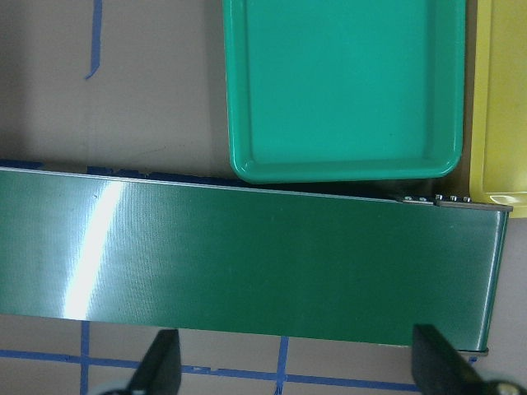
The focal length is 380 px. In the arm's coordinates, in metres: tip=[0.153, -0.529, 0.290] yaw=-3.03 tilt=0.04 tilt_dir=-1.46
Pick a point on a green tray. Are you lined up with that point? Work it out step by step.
Green tray: at (344, 88)
Where the gripper would land: (277, 238)
Error right in the image: about 0.078 m
Error up in the image: about 0.158 m
Image right, in the arm's axes = (cos(yaw), sin(yaw)) = (cos(-3.03), sin(-3.03)) = (-0.994, -0.111)
Image up, in the arm's axes = (-sin(yaw), cos(yaw)) = (0.111, -0.994)
Move = error right * image right + error up * image up = 0.078 * (-0.994, -0.111) + 0.158 * (0.111, -0.994) = (-0.060, -0.166) m
New position = tip + move = (0.153, -0.529) + (-0.060, -0.166) = (0.093, -0.695) m
Length of the move = sqrt((-0.060)^2 + (-0.166)^2) = 0.177 m
Lined up (within 0.02 m)? 0.177 >= 0.02, so no
